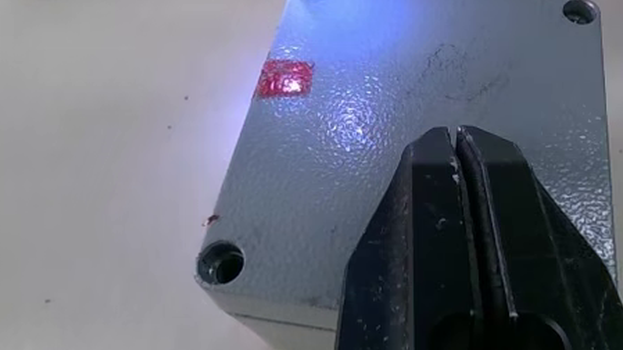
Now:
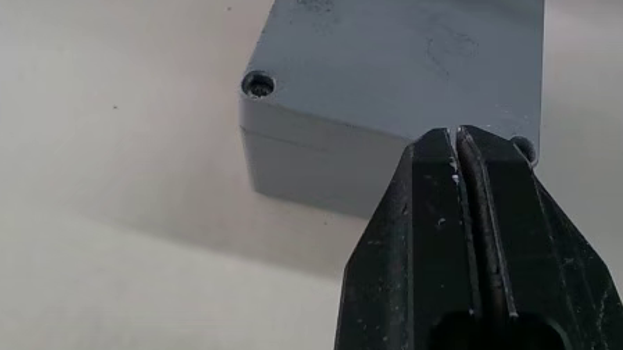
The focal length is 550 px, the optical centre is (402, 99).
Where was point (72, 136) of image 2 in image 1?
[3, 342]
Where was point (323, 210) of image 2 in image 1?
out of view
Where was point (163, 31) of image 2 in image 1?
[97, 166]
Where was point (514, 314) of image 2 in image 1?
on the gripper
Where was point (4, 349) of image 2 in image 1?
out of view
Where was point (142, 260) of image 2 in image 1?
out of view
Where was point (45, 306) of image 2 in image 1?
out of view
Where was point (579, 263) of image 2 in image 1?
on the gripper
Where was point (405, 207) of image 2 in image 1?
on the gripper
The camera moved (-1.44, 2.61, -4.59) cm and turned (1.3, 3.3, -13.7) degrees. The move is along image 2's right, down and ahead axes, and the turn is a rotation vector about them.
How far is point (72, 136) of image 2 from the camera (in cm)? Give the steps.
In image 1: (3, 342)
Lens distortion: too large to triangulate
Depth by eye ≈ 17.6 cm
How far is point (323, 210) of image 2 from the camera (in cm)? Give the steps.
In image 1: out of view, so can't triangulate
Depth by eye ≈ 18.0 cm
